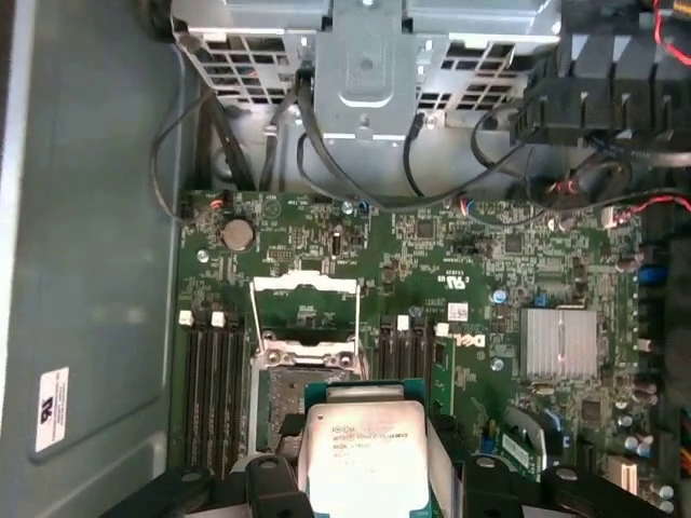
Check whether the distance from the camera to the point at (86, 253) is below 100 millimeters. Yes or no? no
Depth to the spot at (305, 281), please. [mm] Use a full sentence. The spot at (305, 281) has a depth from the camera of 280 millimeters.
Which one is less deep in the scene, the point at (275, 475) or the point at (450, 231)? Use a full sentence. Weighing the point at (275, 475) against the point at (450, 231) for camera distance, the nearer is the point at (275, 475).
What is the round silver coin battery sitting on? The green circuit board
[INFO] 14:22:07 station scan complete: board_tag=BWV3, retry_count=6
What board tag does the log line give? BWV3
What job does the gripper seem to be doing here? Installing or removing a computer processor
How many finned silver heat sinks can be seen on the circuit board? One
